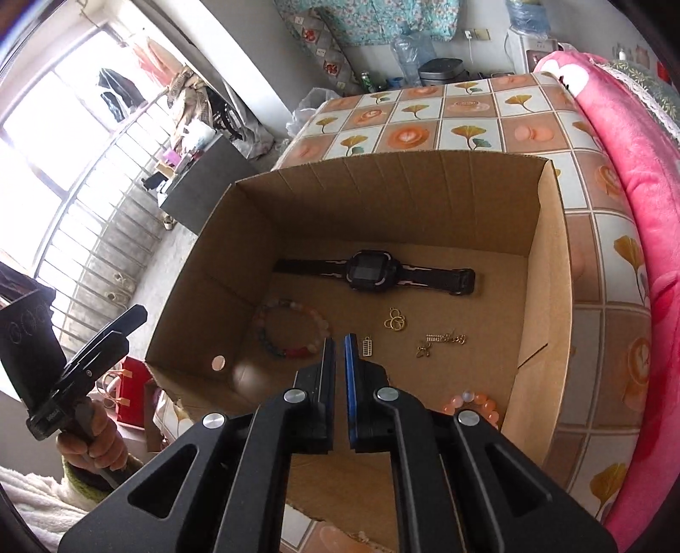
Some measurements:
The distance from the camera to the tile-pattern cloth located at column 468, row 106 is 326 millimetres.
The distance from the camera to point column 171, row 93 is 1323 millimetres.
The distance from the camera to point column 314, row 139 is 459 millimetres.
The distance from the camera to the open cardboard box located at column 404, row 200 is 204 millimetres.
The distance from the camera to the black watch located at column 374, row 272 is 241 millimetres.
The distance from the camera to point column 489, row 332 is 181 millimetres.
